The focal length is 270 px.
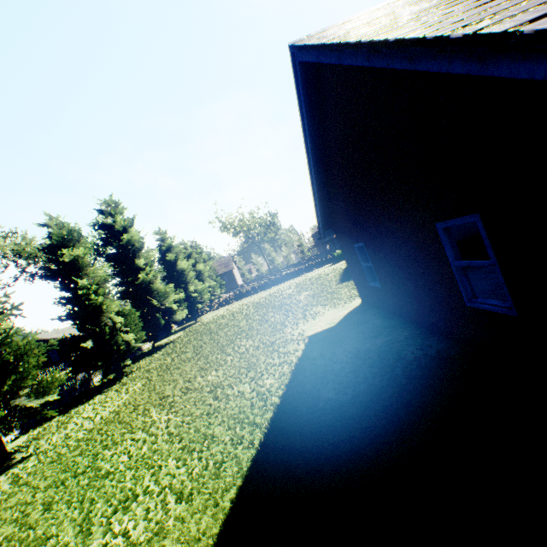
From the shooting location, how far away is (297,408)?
557 centimetres

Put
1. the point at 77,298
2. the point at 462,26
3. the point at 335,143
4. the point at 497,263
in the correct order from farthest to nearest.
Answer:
the point at 77,298 → the point at 335,143 → the point at 497,263 → the point at 462,26

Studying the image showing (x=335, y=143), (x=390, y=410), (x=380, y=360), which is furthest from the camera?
(x=335, y=143)

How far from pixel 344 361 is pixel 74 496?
6.46 m

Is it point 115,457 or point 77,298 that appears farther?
point 77,298

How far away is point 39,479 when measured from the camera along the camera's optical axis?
6.90 m

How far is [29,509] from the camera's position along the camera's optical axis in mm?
5680

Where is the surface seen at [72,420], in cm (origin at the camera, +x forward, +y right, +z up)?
(1144, -842, -617)

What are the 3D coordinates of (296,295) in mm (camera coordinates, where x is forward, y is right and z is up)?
(21547, 1784, -1717)

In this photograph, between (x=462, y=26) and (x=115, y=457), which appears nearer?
(x=462, y=26)

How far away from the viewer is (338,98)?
21.7ft

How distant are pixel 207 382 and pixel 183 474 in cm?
461

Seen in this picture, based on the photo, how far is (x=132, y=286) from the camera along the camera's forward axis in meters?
23.4

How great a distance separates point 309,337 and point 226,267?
225 feet

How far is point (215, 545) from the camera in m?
3.23

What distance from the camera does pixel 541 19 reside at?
2100 mm

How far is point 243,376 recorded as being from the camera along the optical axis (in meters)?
8.53

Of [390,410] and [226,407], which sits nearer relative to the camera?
[390,410]

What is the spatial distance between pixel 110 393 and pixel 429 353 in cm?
1442

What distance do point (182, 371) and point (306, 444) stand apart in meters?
9.01

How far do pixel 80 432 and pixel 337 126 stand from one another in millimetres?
12864

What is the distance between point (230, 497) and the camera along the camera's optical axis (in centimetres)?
389

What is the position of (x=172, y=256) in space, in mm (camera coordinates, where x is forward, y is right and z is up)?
(32938, -12197, 2007)
